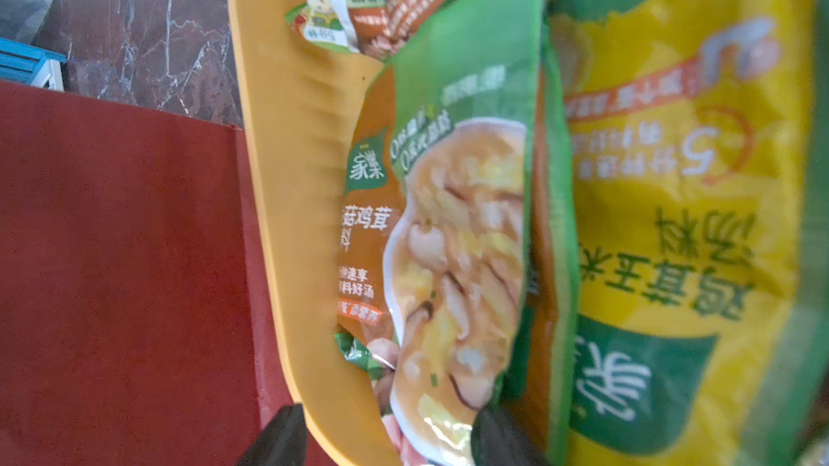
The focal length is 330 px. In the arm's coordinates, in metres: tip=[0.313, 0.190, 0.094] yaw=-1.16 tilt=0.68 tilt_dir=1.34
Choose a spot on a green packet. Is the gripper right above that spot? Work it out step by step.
Green packet: pixel (458, 252)
Where the gripper would land: (414, 396)
Gap right in the picture ≈ 0.011 m
Gap up in the picture ≈ 0.043 m
Picture right, in the arm's axes = (cos(yaw), sin(yaw)) = (cos(-1.16), sin(-1.16)) = (0.399, -0.917)
Picture up, in the arm's axes = (-sin(yaw), cos(yaw)) = (0.917, 0.399)
Move = gap right · picture right + gap up · picture up = 0.011 · (0.399, -0.917) + 0.043 · (0.917, 0.399) = (0.044, 0.007) m
New position = tip + move = (0.313, 0.190) + (0.044, 0.007) = (0.357, 0.197) m
Length of the move = √(0.044² + 0.007²) = 0.045 m
Lined up (within 0.02 m)? 0.045 ≥ 0.02, so no
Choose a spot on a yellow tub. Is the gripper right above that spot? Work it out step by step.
Yellow tub: pixel (303, 85)
Where the gripper would land: (414, 396)
Gap right in the picture ≈ -0.088 m
Gap up in the picture ≈ 0.115 m
Picture right, in the arm's axes = (cos(yaw), sin(yaw)) = (cos(-1.16), sin(-1.16)) = (0.399, -0.917)
Picture up, in the arm's axes = (-sin(yaw), cos(yaw)) = (0.917, 0.399)
Move = gap right · picture right + gap up · picture up = -0.088 · (0.399, -0.917) + 0.115 · (0.917, 0.399) = (0.070, 0.127) m
New position = tip + move = (0.313, 0.190) + (0.070, 0.127) = (0.383, 0.317) m
Length of the move = √(0.070² + 0.127²) = 0.145 m
Lined up (within 0.02 m)? 0.145 ≥ 0.02, so no
